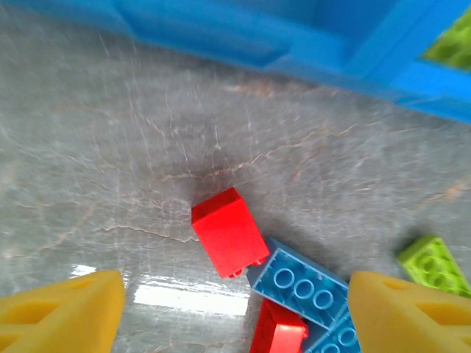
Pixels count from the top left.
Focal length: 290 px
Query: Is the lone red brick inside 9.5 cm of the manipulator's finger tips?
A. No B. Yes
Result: B
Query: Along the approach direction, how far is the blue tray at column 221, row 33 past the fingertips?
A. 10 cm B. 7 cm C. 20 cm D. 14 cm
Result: B
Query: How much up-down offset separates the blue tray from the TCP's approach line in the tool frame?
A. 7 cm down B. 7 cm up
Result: B
